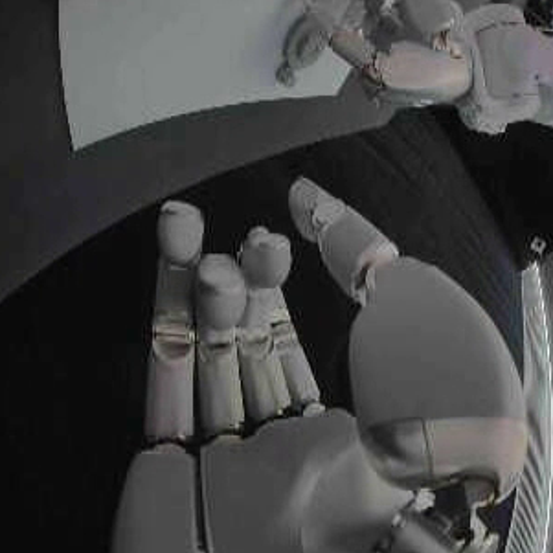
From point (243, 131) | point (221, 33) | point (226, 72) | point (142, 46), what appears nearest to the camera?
point (142, 46)

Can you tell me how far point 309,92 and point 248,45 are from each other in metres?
0.151

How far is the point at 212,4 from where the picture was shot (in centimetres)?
14.5

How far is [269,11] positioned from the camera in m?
0.178

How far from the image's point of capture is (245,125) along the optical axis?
0.314 meters

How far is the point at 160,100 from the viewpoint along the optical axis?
18.7 centimetres

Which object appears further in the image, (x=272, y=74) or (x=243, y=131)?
(x=243, y=131)

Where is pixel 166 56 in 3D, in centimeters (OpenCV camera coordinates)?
(-9.3, -13.5, 15.8)

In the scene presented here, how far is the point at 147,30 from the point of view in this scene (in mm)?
132

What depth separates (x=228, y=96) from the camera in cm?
23.7

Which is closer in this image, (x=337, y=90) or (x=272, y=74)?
(x=272, y=74)

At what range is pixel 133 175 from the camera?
0.235 metres

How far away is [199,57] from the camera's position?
17.9 cm

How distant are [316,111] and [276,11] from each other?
0.233 metres

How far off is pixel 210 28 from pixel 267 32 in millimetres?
63

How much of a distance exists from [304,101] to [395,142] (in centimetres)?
160.6

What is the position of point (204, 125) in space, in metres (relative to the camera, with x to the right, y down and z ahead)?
(-0.086, -0.136, 0.263)

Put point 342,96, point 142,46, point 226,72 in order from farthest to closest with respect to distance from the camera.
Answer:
1. point 342,96
2. point 226,72
3. point 142,46

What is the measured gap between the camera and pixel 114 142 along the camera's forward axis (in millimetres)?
192

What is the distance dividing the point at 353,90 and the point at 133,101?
0.405 meters

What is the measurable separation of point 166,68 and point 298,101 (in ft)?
0.763

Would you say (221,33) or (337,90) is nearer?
(221,33)

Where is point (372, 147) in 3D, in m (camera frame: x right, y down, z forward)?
(0.575, -0.645, 1.378)
